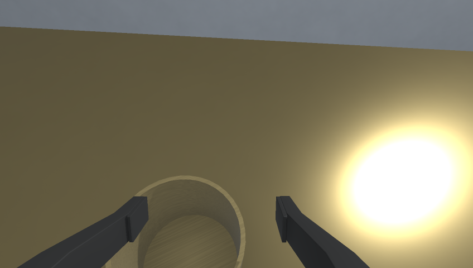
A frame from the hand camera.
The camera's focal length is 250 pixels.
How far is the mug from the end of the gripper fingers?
0.105 m

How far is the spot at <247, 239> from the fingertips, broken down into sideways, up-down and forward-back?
right by 0.024 m, down by 0.070 m, forward by 0.078 m

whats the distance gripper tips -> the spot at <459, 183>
0.284 m

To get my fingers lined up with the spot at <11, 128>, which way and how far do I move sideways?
left by 0.253 m

